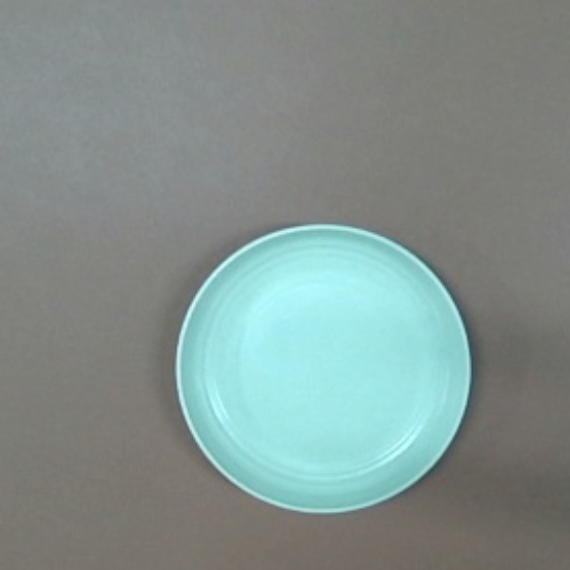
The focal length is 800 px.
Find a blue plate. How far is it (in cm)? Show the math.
Location: (324, 371)
Edges: (177, 368), (470, 368)
Size in pixels = 470 − 177 = 293 px
Physical size ≈ 19.9 cm
Distance from the camera = focal length × physical size / size in pixels = 800 × 19.9 / 293 = 54.3 cm
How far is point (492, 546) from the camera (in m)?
0.597
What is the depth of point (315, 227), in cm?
51.5
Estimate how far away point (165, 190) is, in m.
0.537
